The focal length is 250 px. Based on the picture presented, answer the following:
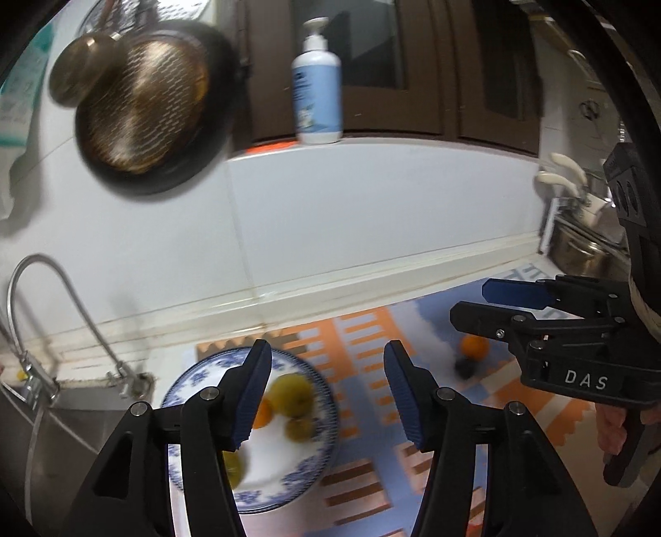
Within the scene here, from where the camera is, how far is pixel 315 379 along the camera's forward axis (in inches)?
10.99

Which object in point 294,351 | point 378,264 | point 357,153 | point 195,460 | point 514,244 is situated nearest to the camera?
point 195,460

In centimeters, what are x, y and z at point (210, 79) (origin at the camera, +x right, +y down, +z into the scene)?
(-11.7, -20.0, 17.3)

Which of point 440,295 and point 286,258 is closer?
point 286,258

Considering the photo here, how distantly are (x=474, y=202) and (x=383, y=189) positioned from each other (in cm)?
19.9

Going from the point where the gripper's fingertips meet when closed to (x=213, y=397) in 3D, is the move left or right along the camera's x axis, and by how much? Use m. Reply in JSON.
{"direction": "left", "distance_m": 0.038}

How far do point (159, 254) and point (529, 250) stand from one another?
2.569 ft

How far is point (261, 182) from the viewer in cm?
28.7

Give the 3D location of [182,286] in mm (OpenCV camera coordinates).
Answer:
(-209, 8, 325)

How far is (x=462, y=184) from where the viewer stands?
1.207ft

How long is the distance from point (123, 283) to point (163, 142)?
222 millimetres

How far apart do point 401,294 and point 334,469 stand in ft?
0.973

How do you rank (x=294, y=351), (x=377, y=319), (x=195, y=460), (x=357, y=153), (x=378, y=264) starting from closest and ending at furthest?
(x=195, y=460) → (x=357, y=153) → (x=294, y=351) → (x=377, y=319) → (x=378, y=264)

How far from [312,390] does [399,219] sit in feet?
0.894

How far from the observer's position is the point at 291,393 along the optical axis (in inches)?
9.21

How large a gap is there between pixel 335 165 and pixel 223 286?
229 millimetres

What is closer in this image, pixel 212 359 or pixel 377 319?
pixel 212 359

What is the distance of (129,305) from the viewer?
12.18 inches

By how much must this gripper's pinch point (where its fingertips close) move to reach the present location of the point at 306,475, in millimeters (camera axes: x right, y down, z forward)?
(-19, 145, 53)

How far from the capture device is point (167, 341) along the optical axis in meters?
0.343

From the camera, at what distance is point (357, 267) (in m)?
0.394

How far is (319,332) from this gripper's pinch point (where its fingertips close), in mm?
231

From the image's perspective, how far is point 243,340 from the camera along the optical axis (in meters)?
0.344

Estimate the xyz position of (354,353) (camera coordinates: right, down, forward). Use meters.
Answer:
(0.036, 0.097, 0.324)

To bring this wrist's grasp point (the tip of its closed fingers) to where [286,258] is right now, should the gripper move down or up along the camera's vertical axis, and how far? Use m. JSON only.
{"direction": "up", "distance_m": 0.065}

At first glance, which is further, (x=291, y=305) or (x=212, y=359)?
(x=291, y=305)

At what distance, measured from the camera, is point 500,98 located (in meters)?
0.355
